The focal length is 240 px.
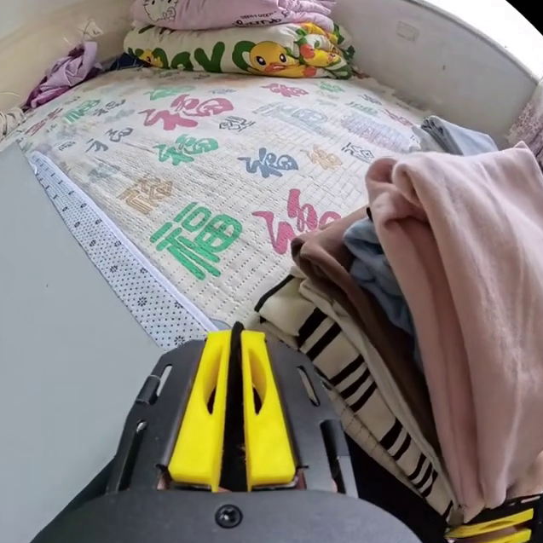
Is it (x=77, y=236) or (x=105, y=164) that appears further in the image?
(x=105, y=164)

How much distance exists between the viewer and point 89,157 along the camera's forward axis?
1.388 feet

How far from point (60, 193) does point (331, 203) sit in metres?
0.500

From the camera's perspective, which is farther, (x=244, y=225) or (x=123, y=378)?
(x=244, y=225)

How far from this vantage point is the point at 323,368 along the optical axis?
0.233 metres

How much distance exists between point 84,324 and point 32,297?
12.2 cm

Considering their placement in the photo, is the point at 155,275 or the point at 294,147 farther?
the point at 294,147

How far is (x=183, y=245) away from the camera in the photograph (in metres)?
0.307

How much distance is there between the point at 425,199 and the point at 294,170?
294 mm

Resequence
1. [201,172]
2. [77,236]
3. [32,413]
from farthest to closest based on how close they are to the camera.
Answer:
1. [201,172]
2. [77,236]
3. [32,413]

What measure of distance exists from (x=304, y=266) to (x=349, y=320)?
0.072 metres

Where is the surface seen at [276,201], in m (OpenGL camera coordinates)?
(0.009, 0.105, -0.361)

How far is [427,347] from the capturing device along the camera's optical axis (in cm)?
18.1

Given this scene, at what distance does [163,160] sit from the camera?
40.5cm

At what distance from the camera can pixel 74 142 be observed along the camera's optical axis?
1.569 feet

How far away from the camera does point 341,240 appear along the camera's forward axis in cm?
23.4

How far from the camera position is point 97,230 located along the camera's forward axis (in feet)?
0.990

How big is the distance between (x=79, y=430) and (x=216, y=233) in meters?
0.295

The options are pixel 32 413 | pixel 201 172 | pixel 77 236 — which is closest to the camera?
pixel 32 413

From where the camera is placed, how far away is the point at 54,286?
24.5cm

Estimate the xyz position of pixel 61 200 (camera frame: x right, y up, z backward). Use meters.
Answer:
(-0.381, 0.161, -0.339)

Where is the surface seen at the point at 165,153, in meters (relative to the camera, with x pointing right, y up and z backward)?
(-0.194, 0.242, -0.420)

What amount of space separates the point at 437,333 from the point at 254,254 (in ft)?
0.726
